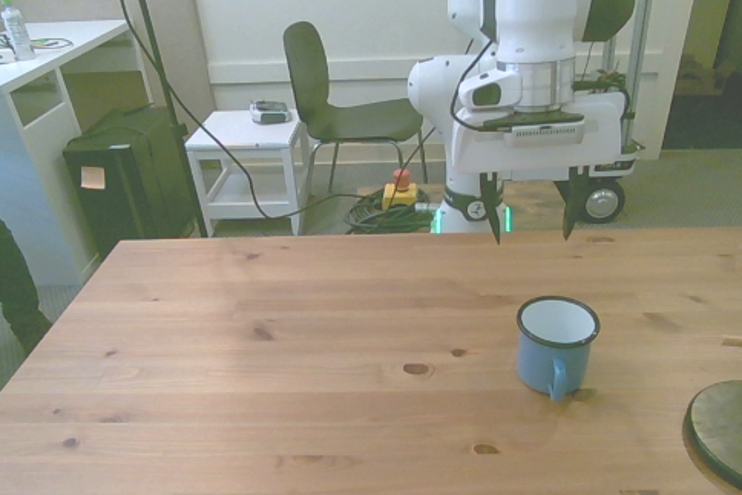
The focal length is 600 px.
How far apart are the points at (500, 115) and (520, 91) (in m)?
0.036
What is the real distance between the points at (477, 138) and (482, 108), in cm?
4.2
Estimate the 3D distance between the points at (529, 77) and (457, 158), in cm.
12.1
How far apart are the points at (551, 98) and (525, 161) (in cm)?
8.2
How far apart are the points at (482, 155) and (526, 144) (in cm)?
5.3
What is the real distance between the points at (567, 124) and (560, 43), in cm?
9.6
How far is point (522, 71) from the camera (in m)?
0.646
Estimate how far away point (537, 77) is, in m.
0.643
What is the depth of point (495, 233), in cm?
76.3
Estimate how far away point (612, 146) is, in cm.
69.9
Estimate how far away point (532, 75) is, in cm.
64.4
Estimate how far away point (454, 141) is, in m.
0.701
